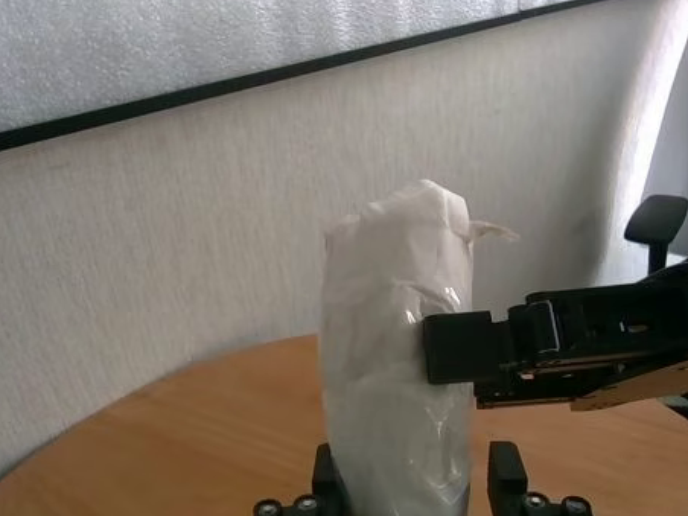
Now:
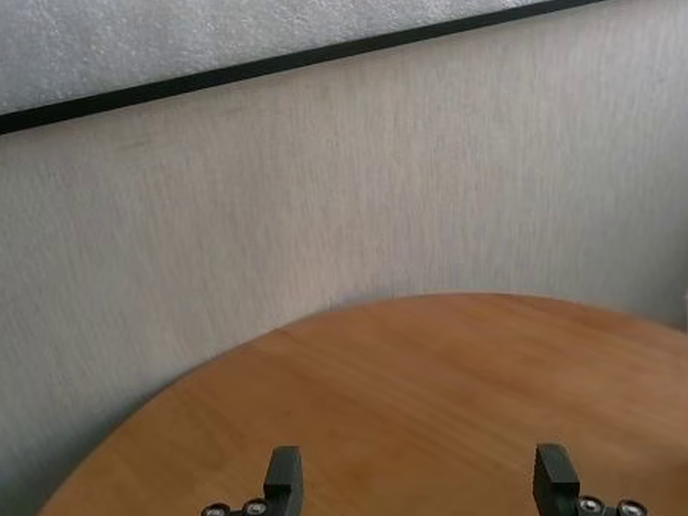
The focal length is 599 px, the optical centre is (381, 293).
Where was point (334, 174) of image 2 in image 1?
[180, 224]
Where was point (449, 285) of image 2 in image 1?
[316, 324]
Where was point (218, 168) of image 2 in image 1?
[46, 228]
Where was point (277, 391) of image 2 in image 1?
[136, 460]
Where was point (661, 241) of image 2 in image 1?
[515, 260]
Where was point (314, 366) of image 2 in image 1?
[175, 427]
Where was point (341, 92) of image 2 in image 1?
[179, 140]
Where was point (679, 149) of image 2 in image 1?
[521, 174]
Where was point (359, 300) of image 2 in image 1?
[223, 350]
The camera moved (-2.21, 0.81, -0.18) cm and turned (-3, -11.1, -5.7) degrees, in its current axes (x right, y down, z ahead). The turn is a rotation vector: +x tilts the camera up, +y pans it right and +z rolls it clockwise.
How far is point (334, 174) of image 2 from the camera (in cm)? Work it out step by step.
Match in image 1: (180, 224)
Lens distortion: small
Without the rotation = (180, 224) rotated by (3, 11.1, 5.7) degrees = (310, 182)
Parallax in x = 310 − 334 = -24 px
Pixels from centre = 310 − 381 = -71 px
Depth = (focal length × move right − pixels from centre × move ahead) / parallax = (599 × (-2.21) − (-71) × (-0.18)) / (-24) = (-1323.79 − 12.78) / (-24) = -1336.57 / (-24) = 55.7 cm
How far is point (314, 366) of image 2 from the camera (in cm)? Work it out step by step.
Match in image 1: (175, 427)
Lens distortion: small
Without the rotation = (175, 427) rotated by (3, 11.1, 5.7) degrees = (289, 375)
Parallax in x = 289 − 314 = -25 px
Pixels from centre = 289 − 381 = -92 px
Depth = (focal length × move right − pixels from centre × move ahead) / parallax = (599 × (-2.21) − (-92) × (-0.18)) / (-25) = (-1323.79 − 16.56) / (-25) = -1340.35 / (-25) = 53.6 cm
